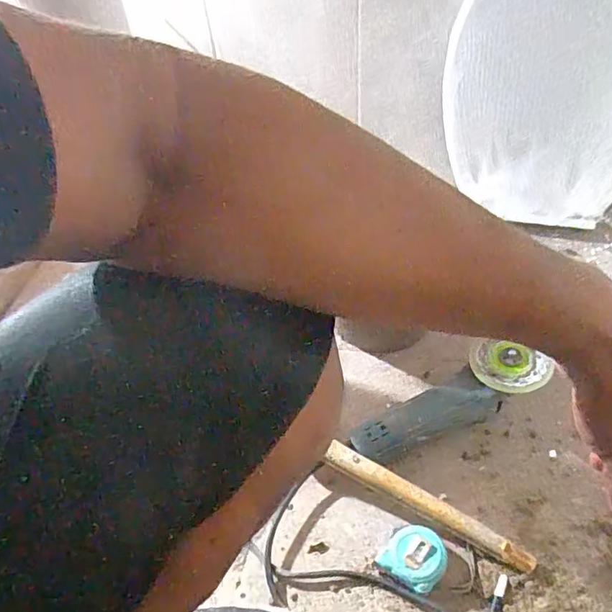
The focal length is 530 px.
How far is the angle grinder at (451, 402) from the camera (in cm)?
67.2
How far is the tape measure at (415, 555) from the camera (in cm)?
58.8
